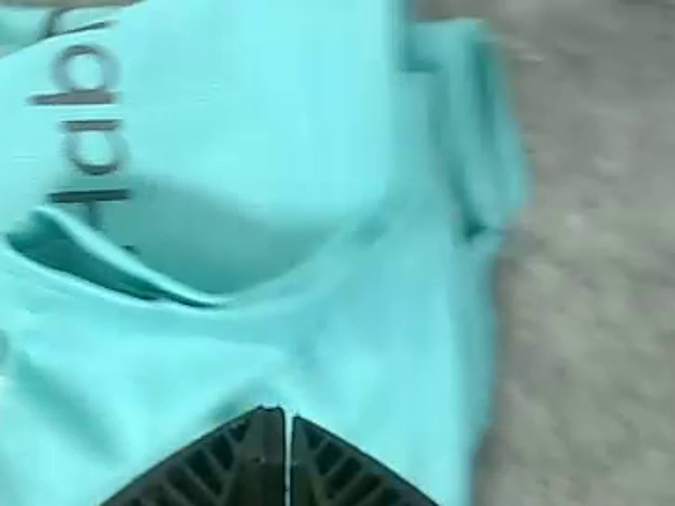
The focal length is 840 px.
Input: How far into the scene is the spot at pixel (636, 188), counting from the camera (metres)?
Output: 0.214 meters
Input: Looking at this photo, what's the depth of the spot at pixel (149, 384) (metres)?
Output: 0.193 meters
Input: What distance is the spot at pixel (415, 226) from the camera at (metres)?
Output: 0.188 meters
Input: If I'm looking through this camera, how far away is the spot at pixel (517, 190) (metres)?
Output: 0.211 meters
